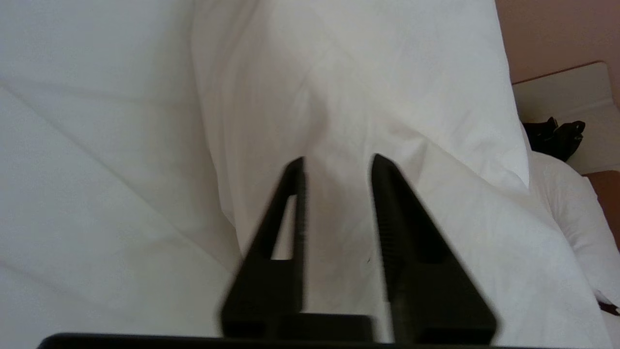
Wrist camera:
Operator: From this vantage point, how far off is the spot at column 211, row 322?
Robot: 24.3 cm.
